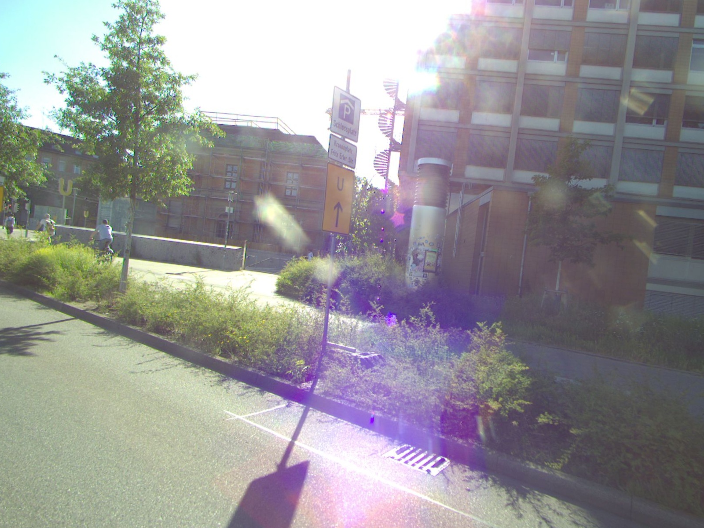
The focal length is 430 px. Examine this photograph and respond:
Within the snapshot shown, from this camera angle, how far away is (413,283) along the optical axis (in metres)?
11.7

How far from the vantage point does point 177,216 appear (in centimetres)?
4628

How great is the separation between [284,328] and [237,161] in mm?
41475

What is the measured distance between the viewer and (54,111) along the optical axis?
9.19 metres

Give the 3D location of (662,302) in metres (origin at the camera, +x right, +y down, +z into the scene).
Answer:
(12.35, 1.47, 16.50)

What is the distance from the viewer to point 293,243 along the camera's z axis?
43.9 metres

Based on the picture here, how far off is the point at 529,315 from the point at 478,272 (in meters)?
7.36

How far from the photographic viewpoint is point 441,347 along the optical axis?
4.85m

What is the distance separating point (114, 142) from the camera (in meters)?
9.16

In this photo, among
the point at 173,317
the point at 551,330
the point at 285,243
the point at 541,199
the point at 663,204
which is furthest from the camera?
the point at 285,243

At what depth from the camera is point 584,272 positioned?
17.1 metres

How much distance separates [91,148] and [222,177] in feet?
116

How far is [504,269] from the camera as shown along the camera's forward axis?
1777 centimetres

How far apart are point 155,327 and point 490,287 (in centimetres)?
1398

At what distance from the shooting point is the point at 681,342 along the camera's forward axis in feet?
29.3

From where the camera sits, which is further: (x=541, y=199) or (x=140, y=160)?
(x=541, y=199)

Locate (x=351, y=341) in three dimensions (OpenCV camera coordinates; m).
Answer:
(0.00, 1.10, 6.35)

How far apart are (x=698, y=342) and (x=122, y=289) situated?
40.1 feet

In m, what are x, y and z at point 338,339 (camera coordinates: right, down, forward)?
(-0.19, 1.07, 6.35)

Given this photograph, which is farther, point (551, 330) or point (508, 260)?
point (508, 260)

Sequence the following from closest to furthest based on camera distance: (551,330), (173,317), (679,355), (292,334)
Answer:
(292,334) → (173,317) → (679,355) → (551,330)

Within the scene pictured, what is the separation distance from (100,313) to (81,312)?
29 centimetres

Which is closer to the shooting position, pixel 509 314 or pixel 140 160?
pixel 140 160
